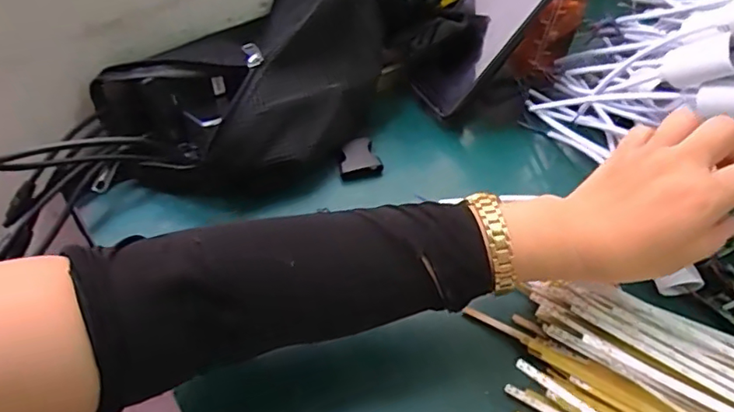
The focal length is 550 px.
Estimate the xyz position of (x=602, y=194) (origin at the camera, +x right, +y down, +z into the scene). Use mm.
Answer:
(145, -7, 342)

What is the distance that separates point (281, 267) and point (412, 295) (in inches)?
3.04

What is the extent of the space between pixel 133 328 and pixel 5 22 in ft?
0.944

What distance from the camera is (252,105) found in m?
0.429

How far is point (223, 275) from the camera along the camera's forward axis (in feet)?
0.936

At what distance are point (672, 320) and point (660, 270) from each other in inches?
2.76

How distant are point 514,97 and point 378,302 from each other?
32.7cm

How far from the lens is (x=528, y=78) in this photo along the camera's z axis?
0.560 m

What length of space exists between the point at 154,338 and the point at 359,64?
30.3 centimetres

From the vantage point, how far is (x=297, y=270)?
301mm

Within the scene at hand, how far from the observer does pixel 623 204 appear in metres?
0.331

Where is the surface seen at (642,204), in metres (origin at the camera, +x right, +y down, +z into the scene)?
(0.162, -0.001, 0.327)

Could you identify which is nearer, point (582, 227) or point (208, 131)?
point (582, 227)

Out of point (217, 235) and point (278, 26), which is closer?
point (217, 235)

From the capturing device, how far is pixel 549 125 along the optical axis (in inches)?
20.87

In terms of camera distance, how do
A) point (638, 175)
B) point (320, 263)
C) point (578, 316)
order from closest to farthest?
point (320, 263) < point (638, 175) < point (578, 316)

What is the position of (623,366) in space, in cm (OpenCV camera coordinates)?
(16.4, 10.2, 35.9)

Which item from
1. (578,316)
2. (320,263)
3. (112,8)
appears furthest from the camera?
(112,8)

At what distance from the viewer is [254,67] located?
1.433ft

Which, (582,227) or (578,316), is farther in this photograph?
(578,316)

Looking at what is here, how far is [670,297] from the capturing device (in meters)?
0.420

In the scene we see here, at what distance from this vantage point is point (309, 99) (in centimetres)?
45.3

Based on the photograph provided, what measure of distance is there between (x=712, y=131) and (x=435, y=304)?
19.7 cm
